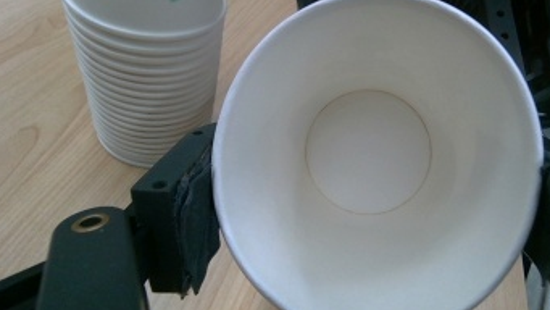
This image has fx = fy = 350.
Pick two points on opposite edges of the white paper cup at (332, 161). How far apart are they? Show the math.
True size ≈ 7.4 cm
Edge pixels: (213, 161), (541, 161)
Size in the image = 541 - 213 = 328 px
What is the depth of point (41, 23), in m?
0.268
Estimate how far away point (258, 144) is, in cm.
9.5
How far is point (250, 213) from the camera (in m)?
0.088
